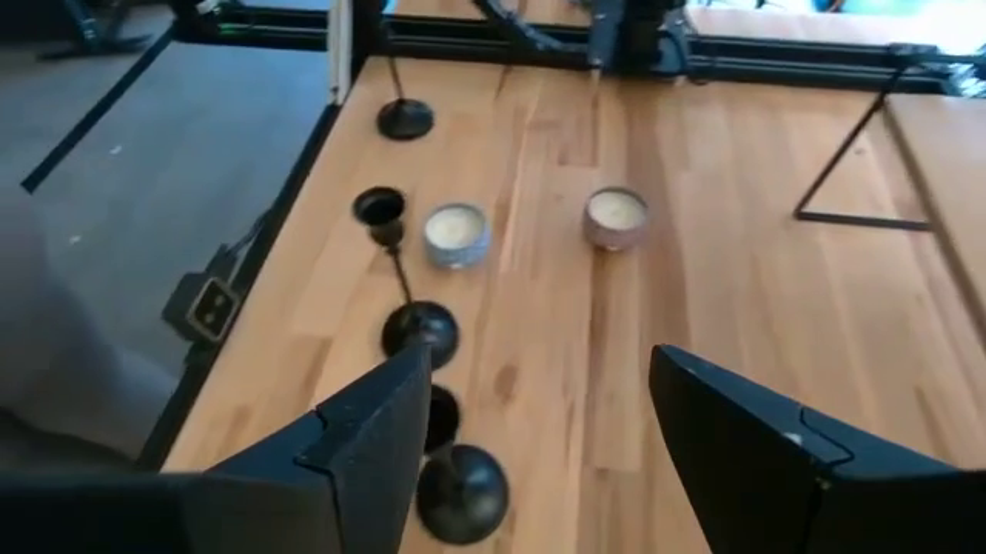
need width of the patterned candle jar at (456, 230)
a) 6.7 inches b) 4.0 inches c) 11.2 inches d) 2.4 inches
d
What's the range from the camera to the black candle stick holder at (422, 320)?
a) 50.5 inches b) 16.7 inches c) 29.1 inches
b
